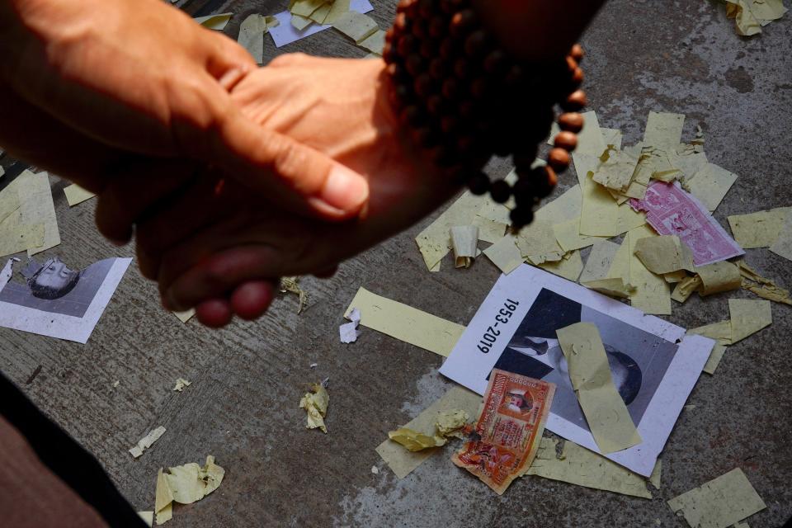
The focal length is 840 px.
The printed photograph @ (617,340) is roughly 15 centimetres across.
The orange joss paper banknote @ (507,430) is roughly 8 centimetres across.
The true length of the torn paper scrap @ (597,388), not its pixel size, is 17 centimetres.
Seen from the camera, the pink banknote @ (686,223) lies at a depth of 120 centimetres.
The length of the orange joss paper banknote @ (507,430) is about 14 centimetres.
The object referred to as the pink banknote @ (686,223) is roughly 16 centimetres long.
